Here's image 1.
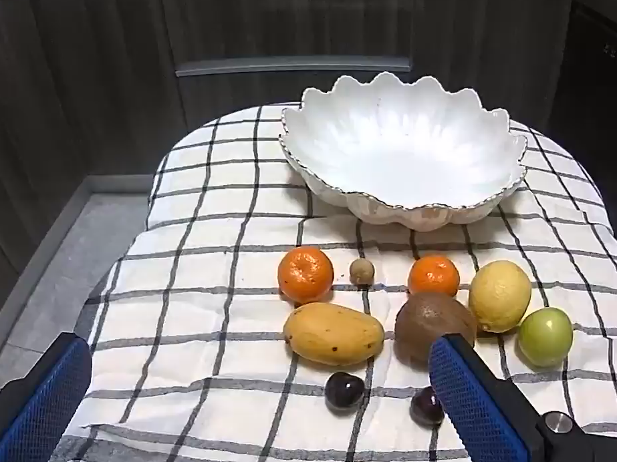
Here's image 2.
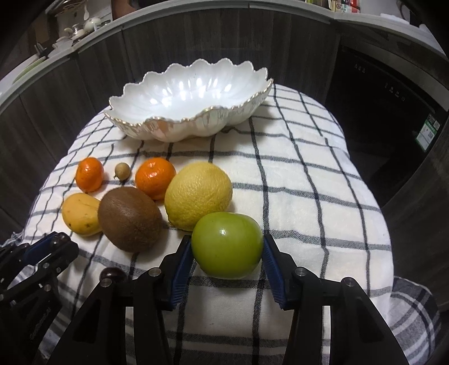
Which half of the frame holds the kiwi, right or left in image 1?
right
